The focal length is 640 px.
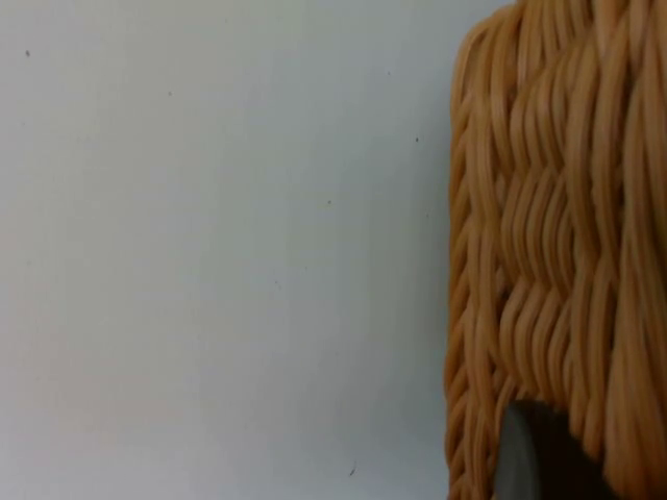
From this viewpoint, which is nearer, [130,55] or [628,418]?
[628,418]

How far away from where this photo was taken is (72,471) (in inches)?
7.32

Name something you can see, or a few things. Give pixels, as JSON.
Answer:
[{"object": "woven wall", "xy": [552, 240]}]

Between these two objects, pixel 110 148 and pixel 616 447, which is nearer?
pixel 616 447

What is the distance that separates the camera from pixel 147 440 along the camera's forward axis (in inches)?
7.80

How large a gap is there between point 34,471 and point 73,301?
0.159 feet

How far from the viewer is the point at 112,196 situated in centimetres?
18.2

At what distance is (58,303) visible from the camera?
178mm

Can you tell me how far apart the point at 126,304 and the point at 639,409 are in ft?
0.482

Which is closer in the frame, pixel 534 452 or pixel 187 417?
pixel 534 452

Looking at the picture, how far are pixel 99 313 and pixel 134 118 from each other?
0.057 metres

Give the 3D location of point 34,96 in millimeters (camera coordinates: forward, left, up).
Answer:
(167, 78, 43)

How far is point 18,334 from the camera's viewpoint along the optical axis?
17.3cm

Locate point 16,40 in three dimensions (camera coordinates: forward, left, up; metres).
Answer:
(0.163, 0.081, 0.056)

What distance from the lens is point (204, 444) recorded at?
0.669 feet

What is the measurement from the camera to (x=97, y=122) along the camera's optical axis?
17.7 cm

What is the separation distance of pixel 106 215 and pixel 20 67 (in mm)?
43

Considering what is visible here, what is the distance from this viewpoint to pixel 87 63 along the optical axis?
17.3cm
